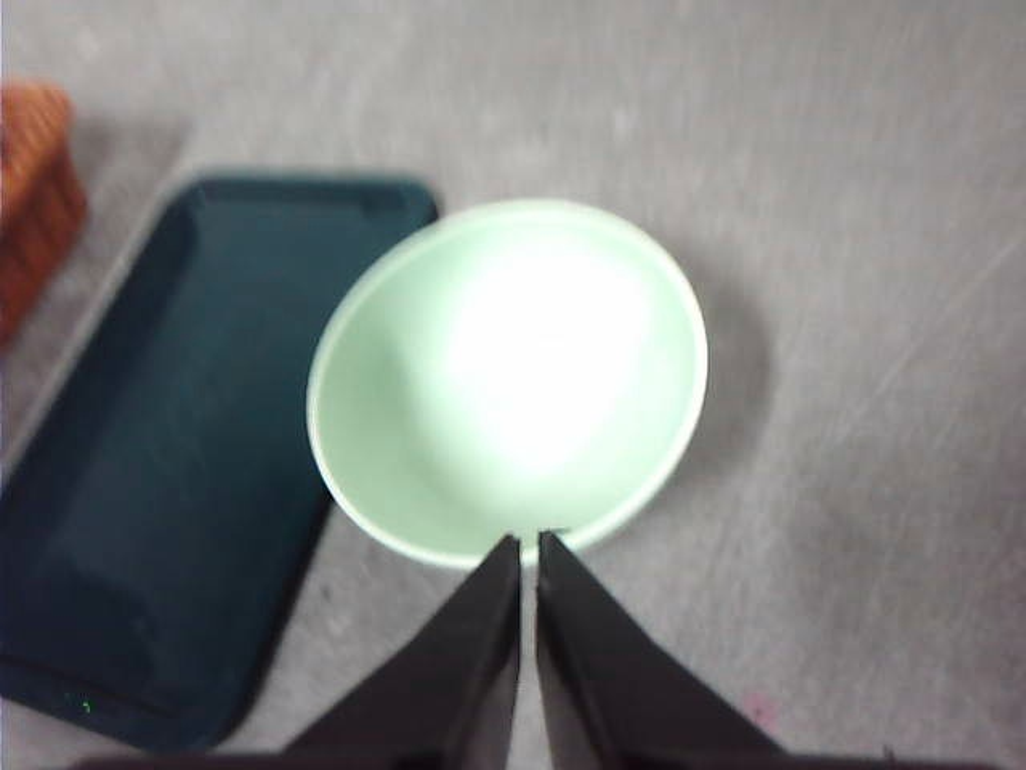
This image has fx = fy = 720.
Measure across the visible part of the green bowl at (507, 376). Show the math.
Physical span ~ 13.3 cm
Edge pixels: (312, 440), (703, 327)
Span in pixels = sqrt((703 - 312)**2 + (440 - 327)**2) = 407 px
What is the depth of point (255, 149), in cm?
40.8
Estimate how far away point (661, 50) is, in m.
0.37
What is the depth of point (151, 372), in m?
0.34
